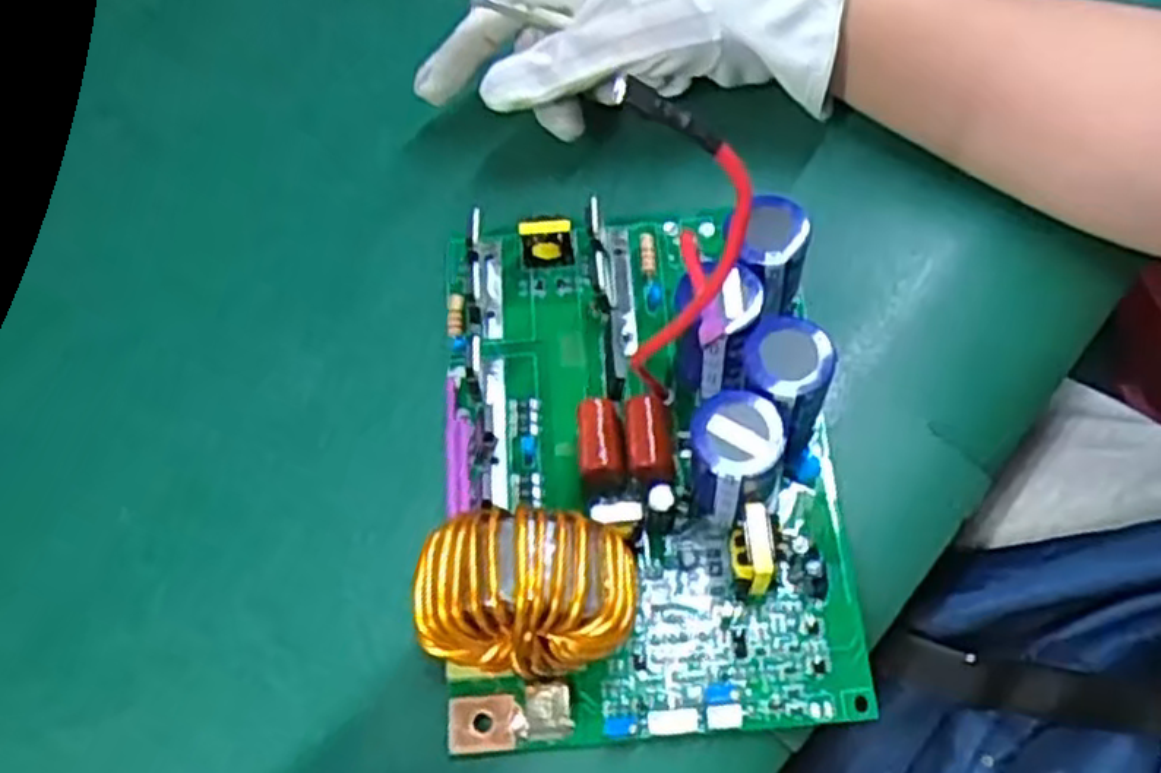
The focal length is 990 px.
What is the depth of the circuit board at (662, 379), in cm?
33.1
